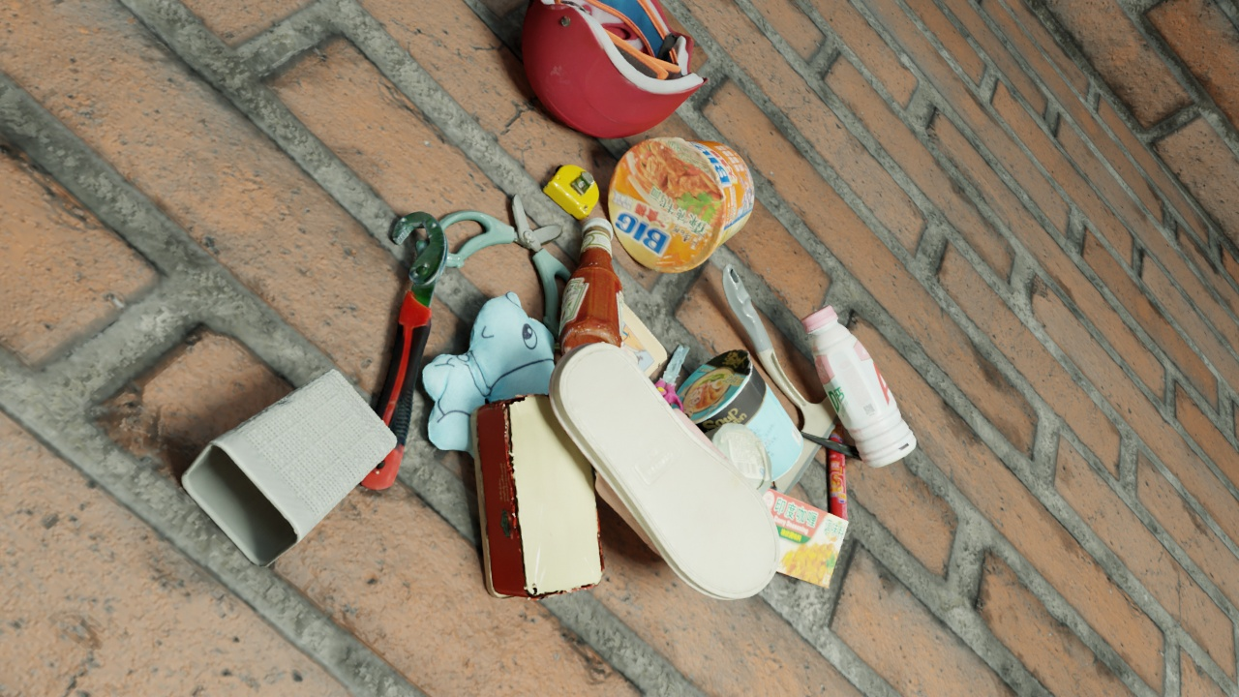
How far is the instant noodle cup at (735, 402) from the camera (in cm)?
95.3
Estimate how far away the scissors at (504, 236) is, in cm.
90.3
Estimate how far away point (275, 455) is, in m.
0.61
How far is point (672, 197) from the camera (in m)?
0.96
